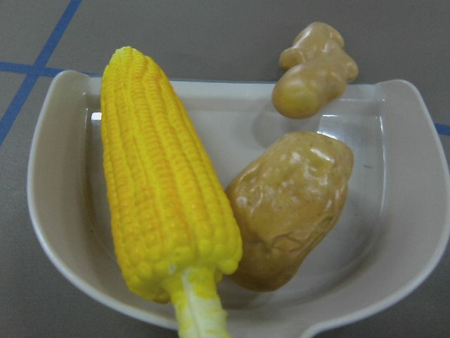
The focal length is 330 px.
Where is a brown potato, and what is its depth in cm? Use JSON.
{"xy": [288, 197], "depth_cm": 16.0}
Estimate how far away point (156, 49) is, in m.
0.288
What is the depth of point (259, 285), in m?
0.169
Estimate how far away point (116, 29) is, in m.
0.298
